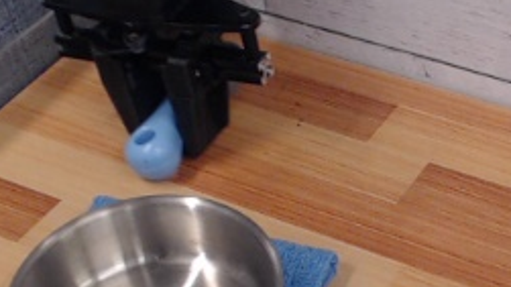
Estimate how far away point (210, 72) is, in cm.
50.9
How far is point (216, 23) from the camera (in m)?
0.49
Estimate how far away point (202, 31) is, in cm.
49.1
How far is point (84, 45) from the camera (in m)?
0.53
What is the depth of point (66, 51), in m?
0.54
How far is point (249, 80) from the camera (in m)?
0.50
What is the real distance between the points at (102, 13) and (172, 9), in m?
0.03
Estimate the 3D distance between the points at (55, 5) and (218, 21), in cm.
7.8
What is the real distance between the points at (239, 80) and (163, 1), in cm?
4.3
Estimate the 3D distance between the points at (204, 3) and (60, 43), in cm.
7.5
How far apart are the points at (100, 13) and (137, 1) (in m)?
0.02
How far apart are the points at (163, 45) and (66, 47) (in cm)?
4.9
